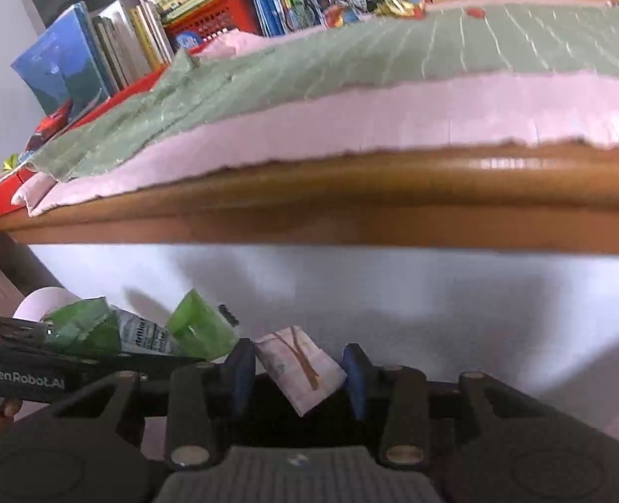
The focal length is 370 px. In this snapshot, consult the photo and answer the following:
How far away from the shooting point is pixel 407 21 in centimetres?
39.5

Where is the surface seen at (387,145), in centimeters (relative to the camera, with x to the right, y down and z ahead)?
(3.6, -4.9, 16.2)

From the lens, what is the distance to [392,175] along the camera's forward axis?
0.160 meters

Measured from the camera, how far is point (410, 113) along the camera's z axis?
0.176 meters

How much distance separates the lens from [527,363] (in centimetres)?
26.5

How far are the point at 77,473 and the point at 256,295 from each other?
295 millimetres

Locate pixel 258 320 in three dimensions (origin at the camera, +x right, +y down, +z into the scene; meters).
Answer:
(-0.053, 0.072, 0.374)

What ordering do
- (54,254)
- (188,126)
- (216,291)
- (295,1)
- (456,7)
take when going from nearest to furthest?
1. (188,126)
2. (216,291)
3. (456,7)
4. (54,254)
5. (295,1)

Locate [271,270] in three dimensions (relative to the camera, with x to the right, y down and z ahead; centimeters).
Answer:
(-3.1, 1.5, 30.0)

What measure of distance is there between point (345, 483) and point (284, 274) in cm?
25.2

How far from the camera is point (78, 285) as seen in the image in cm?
57.7

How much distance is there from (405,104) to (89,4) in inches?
38.69

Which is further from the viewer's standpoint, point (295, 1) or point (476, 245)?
point (295, 1)

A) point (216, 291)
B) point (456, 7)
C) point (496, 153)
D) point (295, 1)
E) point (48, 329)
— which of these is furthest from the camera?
point (295, 1)

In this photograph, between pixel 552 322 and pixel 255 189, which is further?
pixel 552 322

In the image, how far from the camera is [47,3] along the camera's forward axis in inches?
22.66

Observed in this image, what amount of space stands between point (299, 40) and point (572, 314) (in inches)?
20.03

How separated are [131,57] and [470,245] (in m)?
0.741

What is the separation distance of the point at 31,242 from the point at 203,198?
48.6 centimetres

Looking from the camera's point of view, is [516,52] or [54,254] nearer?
[516,52]

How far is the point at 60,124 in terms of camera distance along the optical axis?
0.465 metres

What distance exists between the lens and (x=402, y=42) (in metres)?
0.302

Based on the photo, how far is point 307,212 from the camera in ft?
0.661
